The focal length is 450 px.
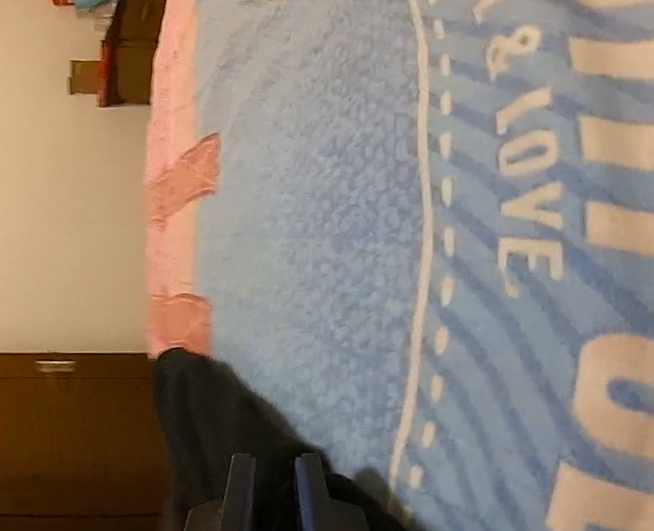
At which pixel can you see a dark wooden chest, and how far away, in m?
(11, 432), 1.488 m

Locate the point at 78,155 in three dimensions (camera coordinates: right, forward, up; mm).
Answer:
(-1149, 1848, 580)

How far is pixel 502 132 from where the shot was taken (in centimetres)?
7.5

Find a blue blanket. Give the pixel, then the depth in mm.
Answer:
(517, 215), 72 mm

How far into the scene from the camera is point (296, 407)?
154 millimetres

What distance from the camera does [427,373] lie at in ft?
0.301

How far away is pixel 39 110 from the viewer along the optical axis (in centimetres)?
175.7

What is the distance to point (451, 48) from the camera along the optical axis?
0.285 feet

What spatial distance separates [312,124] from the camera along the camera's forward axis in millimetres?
151

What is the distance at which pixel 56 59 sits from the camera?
70.15 inches

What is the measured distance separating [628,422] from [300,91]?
0.499ft

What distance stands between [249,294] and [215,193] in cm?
9.6

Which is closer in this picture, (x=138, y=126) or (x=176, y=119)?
(x=176, y=119)

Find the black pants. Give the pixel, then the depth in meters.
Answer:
(207, 425), 0.188 meters

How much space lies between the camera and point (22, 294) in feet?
5.601

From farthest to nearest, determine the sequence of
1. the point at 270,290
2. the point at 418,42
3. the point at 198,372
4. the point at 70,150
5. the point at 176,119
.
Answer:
the point at 70,150 → the point at 176,119 → the point at 198,372 → the point at 270,290 → the point at 418,42

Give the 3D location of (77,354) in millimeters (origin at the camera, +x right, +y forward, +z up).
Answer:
(-1071, 1668, -353)

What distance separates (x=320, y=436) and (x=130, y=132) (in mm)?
2163

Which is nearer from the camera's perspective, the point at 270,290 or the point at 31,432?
the point at 270,290

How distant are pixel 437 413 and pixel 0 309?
2.185 meters
